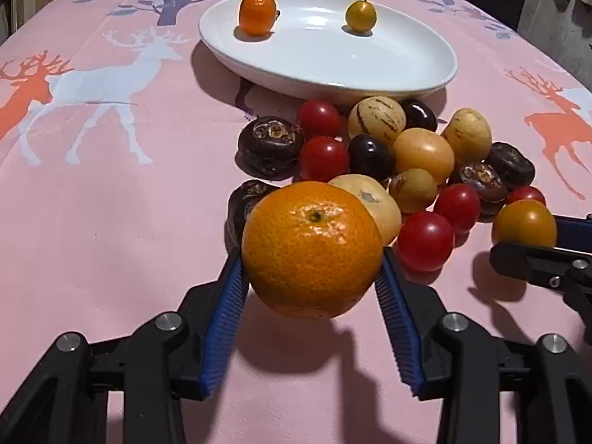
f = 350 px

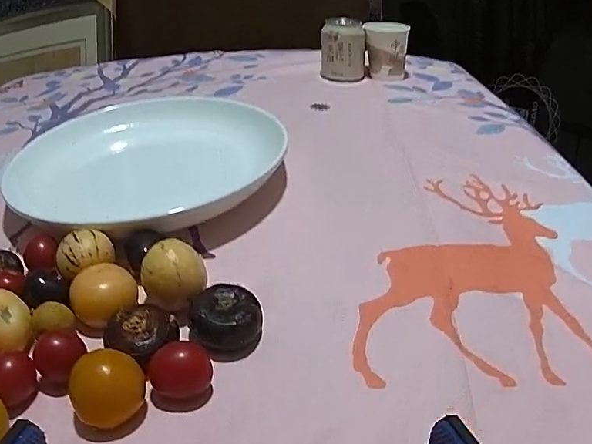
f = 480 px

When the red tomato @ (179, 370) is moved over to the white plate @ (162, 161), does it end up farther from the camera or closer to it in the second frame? Farther
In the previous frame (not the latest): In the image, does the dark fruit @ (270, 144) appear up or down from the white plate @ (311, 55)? Down
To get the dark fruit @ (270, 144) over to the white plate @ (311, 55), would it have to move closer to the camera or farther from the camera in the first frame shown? Farther
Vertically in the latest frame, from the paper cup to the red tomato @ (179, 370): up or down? Down
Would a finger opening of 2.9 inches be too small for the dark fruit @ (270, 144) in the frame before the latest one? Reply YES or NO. NO
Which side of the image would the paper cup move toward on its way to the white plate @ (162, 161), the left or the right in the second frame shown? Left
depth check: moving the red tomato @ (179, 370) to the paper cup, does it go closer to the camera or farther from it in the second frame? Farther
